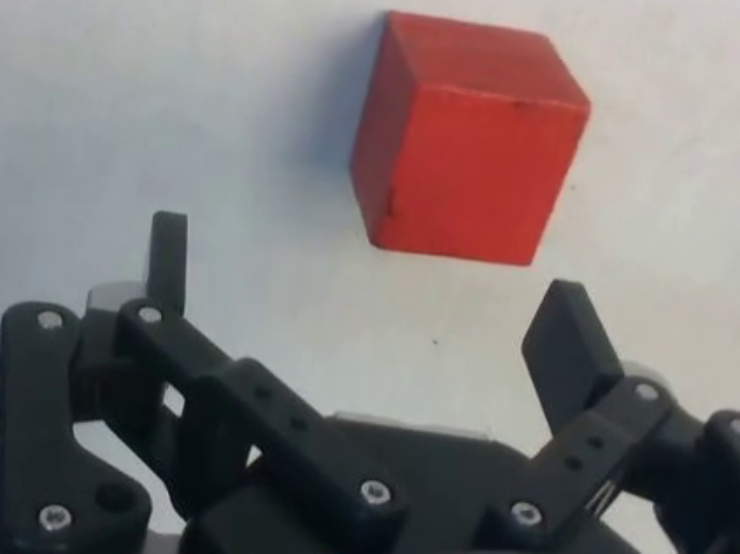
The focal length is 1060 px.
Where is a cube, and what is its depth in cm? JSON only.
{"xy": [470, 135], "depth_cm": 28.5}
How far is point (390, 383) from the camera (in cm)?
40.6
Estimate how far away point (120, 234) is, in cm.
36.0
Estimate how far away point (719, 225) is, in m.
0.36
